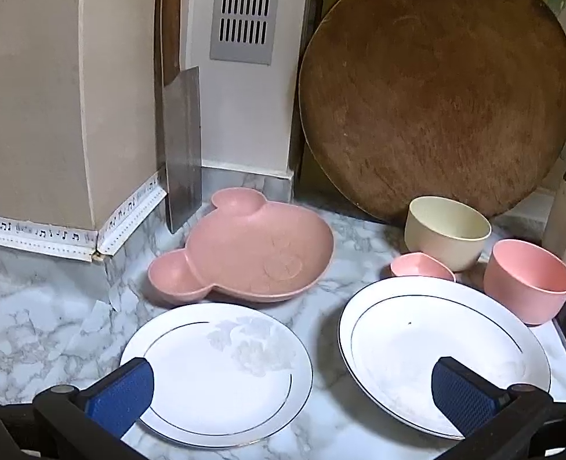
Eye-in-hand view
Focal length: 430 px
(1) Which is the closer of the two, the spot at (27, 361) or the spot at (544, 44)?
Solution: The spot at (27, 361) sits closer.
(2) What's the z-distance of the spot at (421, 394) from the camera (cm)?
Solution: Its depth is about 33.7 cm.
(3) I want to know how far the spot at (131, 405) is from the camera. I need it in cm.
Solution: I'd say 11.8 cm.
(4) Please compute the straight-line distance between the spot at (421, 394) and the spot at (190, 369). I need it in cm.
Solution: Close to 19.8 cm.
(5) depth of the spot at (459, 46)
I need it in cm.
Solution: Roughly 46.9 cm.
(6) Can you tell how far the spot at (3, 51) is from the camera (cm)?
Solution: I'd say 30.6 cm.
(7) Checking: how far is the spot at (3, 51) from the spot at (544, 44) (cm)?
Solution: Looks like 60.6 cm.
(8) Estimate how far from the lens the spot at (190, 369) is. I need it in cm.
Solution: Somewhere near 35.1 cm.
